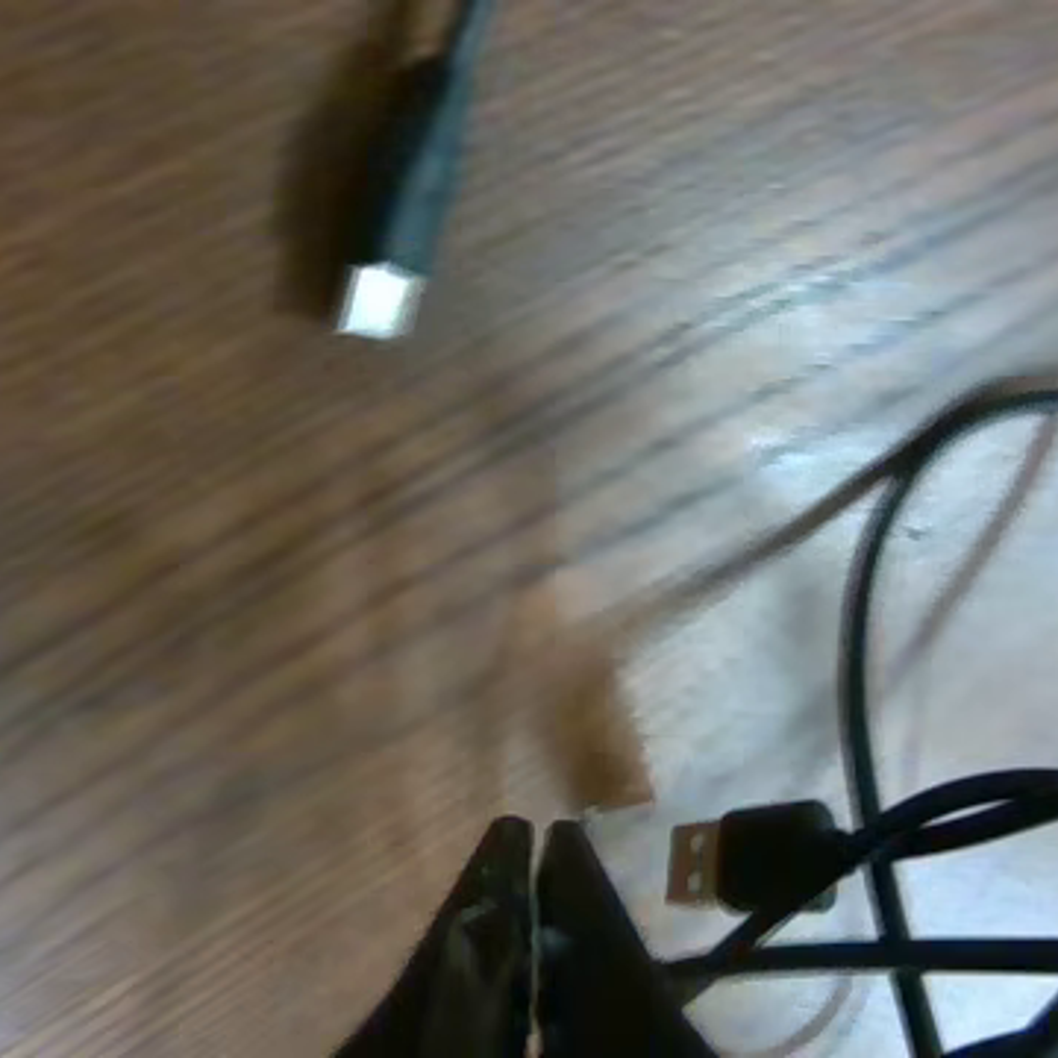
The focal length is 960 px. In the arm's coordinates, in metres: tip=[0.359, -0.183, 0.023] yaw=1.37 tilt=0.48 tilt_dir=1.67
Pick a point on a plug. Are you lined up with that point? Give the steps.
Plug: pixel (747, 862)
Where the gripper would land: (428, 709)
Error right in the image ≈ 0.052 m
Error up in the image ≈ -0.037 m
Image right, in the arm's axes = (cos(yaw), sin(yaw)) = (cos(1.37), sin(1.37)) = (0.199, 0.980)
Image up, in the arm's axes = (-sin(yaw), cos(yaw)) = (-0.980, 0.199)
Move = error right × image right + error up × image up = 0.052 × (0.199, 0.980) + (-0.037) × (-0.980, 0.199) = (0.047, 0.044) m
Target = tip + move = (0.359, -0.183) + (0.047, 0.044) = (0.406, -0.139) m
Length of the move = √(0.047² + 0.044²) = 0.064 m
Lined up (within 0.02 m)? 0.064 ≥ 0.02, so no
